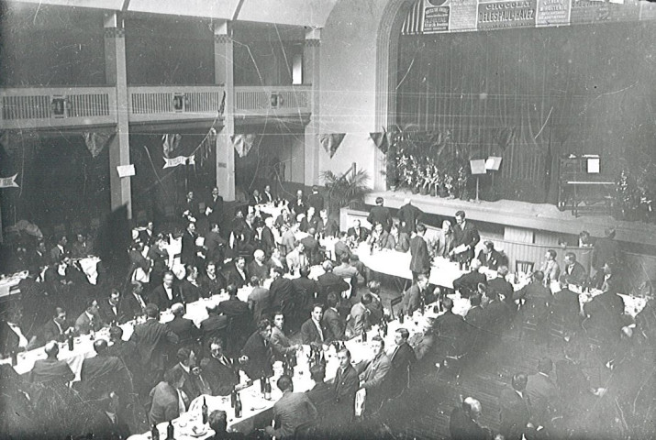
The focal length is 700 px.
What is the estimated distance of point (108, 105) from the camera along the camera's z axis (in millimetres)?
19078

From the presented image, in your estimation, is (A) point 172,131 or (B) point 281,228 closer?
(B) point 281,228

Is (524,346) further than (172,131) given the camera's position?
No

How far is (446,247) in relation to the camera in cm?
1518

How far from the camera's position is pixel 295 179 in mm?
24984

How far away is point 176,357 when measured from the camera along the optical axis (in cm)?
983

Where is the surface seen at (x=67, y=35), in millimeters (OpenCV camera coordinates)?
(-7424, -5268, 20016)

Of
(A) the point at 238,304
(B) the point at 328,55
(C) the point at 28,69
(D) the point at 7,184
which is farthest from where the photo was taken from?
(B) the point at 328,55

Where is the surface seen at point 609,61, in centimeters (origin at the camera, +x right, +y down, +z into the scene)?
(737, -414, 1839)

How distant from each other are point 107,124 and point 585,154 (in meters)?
12.9

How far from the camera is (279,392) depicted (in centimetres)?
862

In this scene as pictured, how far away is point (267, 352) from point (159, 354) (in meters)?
1.60

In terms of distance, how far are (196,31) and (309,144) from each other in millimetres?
5340

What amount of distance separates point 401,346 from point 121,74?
42.7ft

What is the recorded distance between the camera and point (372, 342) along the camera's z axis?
10.2m

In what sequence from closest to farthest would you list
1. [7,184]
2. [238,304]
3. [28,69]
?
1. [238,304]
2. [7,184]
3. [28,69]

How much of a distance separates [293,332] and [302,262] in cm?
178

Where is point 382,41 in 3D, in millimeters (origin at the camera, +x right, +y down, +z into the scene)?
(1722, -5676, 22344)

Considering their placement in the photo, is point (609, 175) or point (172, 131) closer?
point (609, 175)

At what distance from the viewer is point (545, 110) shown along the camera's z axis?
2006cm

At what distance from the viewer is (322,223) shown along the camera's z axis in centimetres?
1683

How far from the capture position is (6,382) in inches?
338

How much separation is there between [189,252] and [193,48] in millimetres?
10885
